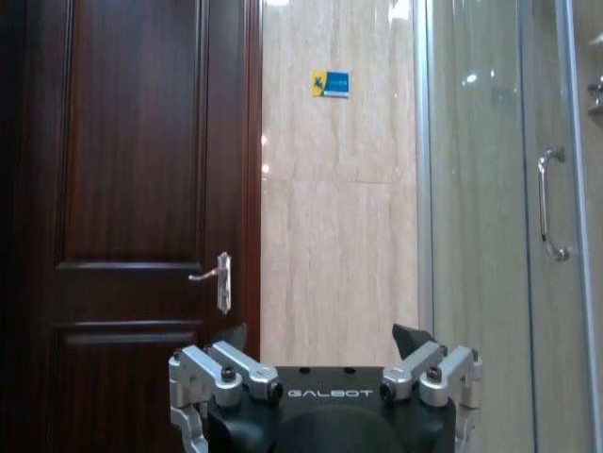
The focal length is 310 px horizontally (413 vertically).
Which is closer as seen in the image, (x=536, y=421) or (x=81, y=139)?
(x=536, y=421)

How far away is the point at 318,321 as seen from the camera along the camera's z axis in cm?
93.5

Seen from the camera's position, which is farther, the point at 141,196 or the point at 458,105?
the point at 141,196

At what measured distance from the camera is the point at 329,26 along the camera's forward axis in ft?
3.34

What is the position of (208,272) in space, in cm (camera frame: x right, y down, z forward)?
(-31.3, 11.4, 100.0)

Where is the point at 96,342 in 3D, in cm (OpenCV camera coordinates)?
(-64.3, 27.1, 94.2)

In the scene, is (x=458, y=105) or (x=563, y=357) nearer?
(x=563, y=357)

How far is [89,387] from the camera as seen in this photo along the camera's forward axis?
3.056 feet

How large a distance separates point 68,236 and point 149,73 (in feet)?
1.53

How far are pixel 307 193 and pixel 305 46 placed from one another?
1.187ft

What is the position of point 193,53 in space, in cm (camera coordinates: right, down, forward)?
(-37.8, -43.7, 104.7)

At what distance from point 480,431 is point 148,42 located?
4.235ft

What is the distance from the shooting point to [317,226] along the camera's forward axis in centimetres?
95.9

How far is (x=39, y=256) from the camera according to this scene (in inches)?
36.91

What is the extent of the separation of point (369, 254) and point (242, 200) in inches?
16.25

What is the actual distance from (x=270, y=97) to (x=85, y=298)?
0.74m

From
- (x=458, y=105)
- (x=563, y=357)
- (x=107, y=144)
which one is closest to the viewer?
(x=563, y=357)

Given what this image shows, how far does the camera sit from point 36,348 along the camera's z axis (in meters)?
0.92

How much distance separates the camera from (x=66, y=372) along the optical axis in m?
0.93

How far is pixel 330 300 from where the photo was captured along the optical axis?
945 mm

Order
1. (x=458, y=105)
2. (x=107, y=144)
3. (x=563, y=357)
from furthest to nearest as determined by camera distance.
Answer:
(x=107, y=144) → (x=458, y=105) → (x=563, y=357)

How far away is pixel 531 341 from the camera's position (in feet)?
1.97

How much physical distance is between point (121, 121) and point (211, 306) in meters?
0.54
